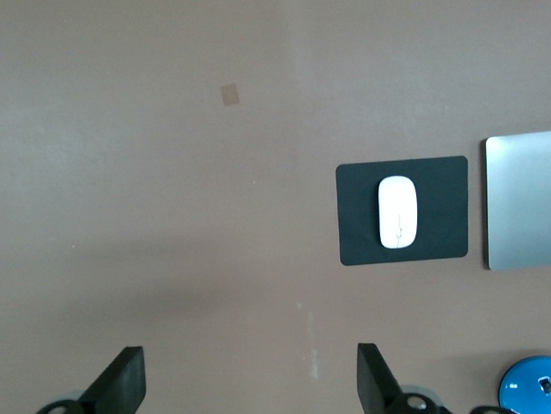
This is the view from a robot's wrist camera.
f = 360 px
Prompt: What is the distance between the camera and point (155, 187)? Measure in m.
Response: about 0.563 metres

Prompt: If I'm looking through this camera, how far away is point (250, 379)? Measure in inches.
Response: about 23.7 inches

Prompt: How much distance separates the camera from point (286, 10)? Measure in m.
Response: about 0.535 metres

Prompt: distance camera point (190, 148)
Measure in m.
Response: about 0.556 metres

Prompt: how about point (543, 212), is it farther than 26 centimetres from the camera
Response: yes

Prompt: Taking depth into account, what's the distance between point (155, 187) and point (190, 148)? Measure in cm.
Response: about 8.2 centimetres

